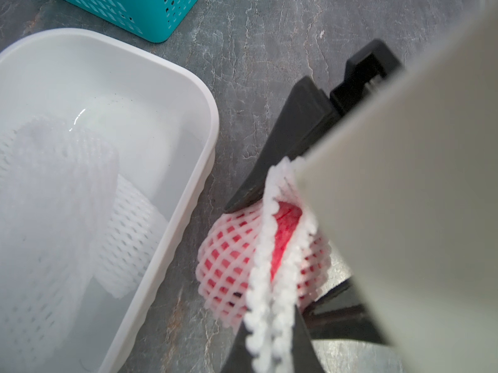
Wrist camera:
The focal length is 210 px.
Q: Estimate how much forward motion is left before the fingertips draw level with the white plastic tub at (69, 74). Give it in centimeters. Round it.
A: 14 cm
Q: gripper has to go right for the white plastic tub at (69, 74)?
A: no
